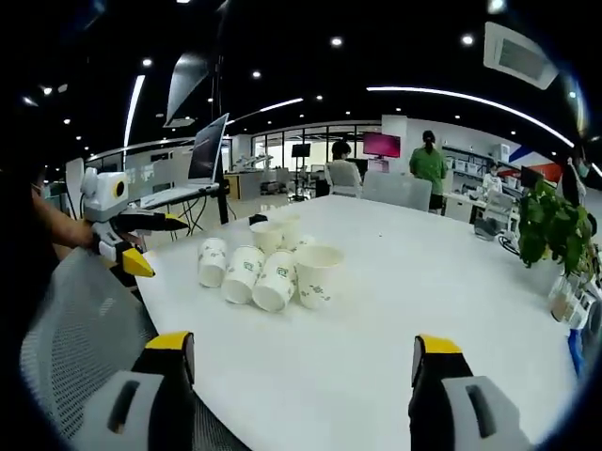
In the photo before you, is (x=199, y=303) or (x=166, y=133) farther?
(x=166, y=133)

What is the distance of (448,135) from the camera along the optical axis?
3.37 m

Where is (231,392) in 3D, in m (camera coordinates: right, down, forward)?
(-0.074, 0.163, 0.155)

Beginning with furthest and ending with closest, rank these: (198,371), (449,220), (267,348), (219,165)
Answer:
(449,220) > (219,165) > (267,348) > (198,371)

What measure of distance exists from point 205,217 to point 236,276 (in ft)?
11.33

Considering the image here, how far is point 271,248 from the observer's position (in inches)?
15.75

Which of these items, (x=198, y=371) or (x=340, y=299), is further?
(x=340, y=299)

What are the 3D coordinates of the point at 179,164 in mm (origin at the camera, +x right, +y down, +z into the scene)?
(-3426, -2093, 4481)

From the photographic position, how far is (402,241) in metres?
0.56

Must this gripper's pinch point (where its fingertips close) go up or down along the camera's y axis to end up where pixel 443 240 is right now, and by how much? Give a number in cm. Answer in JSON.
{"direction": "up", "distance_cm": 5.4}

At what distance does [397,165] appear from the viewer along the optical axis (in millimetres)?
4195

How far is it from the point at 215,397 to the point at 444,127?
5.68 m

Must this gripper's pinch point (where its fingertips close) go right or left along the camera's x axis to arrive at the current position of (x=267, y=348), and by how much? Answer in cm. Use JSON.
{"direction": "left", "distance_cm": 5.4}

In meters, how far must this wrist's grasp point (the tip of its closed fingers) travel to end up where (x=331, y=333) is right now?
0.14

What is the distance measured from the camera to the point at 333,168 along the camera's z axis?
85.91 inches

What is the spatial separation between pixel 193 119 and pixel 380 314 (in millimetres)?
5191

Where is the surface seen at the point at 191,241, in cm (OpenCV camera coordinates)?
(-34.5, 0.4, 55.2)

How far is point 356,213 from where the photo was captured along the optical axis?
85.7cm

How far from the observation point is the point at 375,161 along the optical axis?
280.7cm

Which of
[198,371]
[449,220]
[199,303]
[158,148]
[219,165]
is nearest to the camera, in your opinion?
[198,371]

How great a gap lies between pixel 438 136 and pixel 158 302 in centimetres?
555.5

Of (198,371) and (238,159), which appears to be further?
(238,159)

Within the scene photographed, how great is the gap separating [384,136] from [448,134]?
266.1 centimetres

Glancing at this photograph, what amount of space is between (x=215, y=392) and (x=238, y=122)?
606.2 centimetres

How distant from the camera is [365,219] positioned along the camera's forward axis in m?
0.78

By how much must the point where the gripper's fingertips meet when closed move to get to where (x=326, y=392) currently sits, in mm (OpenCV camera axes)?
(15, 105, 34)

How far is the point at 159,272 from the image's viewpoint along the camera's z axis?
1.226 feet
